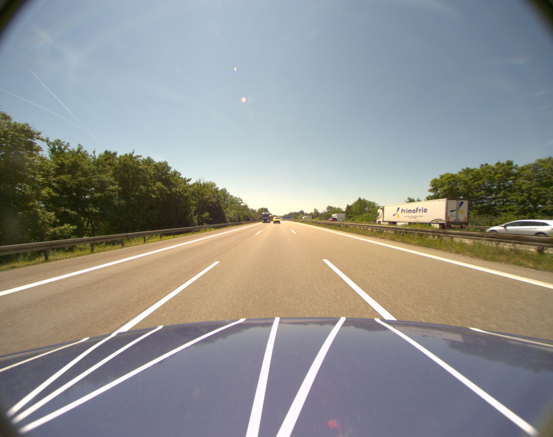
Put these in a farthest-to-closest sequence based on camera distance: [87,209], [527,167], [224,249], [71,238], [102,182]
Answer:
1. [527,167]
2. [102,182]
3. [87,209]
4. [71,238]
5. [224,249]

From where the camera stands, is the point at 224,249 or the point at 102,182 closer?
the point at 224,249

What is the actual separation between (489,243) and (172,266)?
38.6 feet

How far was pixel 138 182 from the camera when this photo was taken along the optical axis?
19737mm

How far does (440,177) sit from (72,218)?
170ft

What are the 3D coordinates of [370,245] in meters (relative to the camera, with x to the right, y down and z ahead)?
(5.11, 1.39, 10.72)

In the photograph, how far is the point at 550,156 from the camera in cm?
2395

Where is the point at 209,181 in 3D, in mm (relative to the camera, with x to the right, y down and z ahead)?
(-17445, -9983, 49804)

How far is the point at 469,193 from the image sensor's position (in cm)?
3151

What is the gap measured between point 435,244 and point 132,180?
2777cm

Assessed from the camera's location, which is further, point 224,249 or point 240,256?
point 224,249

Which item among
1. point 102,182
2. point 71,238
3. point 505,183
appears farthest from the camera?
point 505,183

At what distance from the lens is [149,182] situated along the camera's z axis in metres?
20.3

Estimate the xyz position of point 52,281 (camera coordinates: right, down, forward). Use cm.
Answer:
(-652, 174, 562)

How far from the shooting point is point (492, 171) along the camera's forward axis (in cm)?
3019

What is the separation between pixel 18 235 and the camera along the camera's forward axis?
34.1 feet

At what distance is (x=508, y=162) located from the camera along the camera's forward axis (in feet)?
94.2

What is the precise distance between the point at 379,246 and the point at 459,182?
35611 mm

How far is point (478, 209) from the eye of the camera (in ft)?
68.6

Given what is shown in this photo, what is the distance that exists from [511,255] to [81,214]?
2523 centimetres

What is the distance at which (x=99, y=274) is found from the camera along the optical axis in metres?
6.12

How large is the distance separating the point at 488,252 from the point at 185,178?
3258 cm

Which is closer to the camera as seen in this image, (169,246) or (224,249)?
(224,249)
